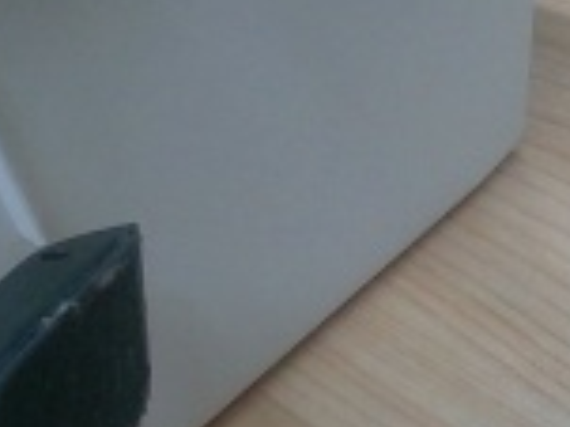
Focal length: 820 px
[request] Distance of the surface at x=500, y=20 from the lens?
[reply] That's 176 millimeters.
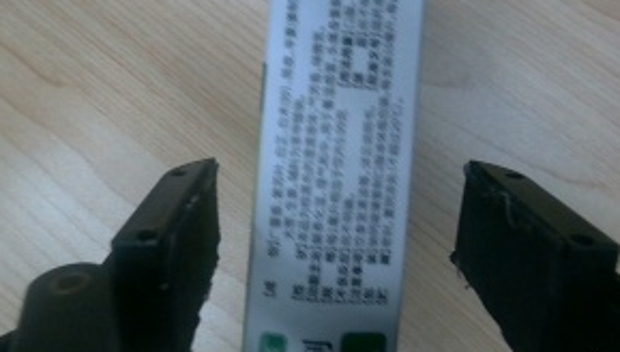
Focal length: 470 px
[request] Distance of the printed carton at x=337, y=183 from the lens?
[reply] That's 81 millimeters.
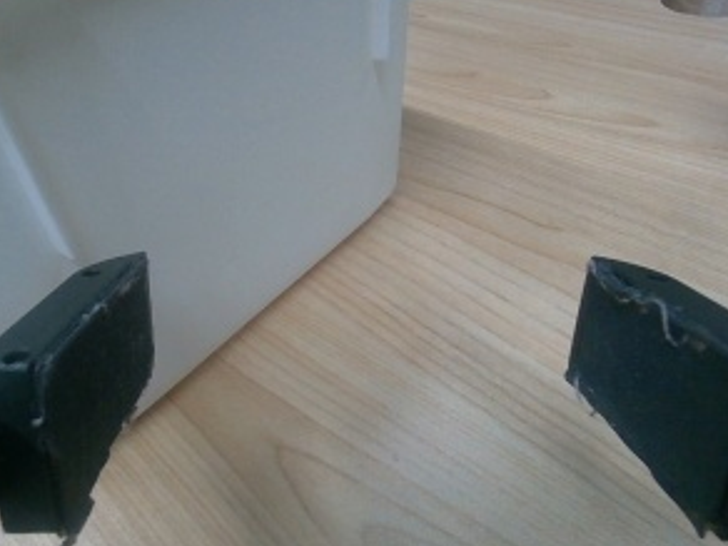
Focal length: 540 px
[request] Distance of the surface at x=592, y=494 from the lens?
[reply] That's 138 millimeters.
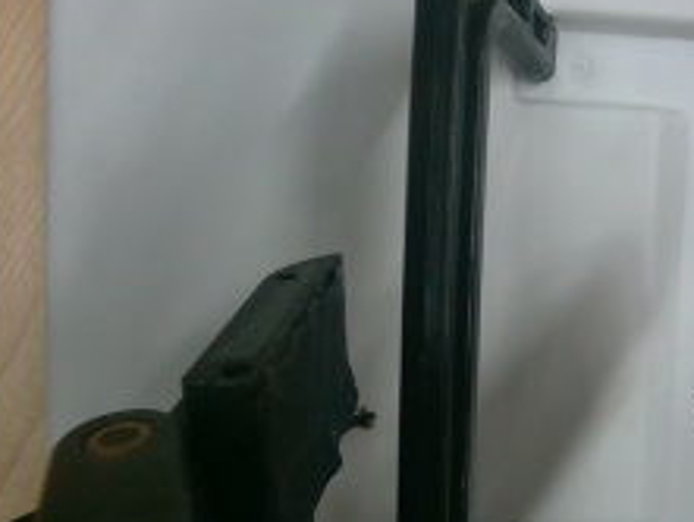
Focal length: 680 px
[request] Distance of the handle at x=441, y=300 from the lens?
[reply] That's 73 millimeters.
